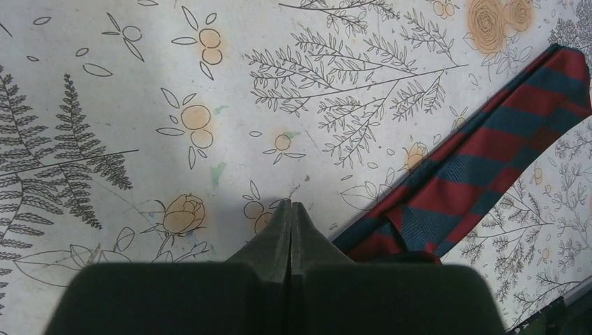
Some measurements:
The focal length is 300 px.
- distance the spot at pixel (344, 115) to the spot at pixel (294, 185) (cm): 5
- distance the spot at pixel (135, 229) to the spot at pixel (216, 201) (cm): 4
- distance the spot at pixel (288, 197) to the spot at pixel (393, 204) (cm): 7
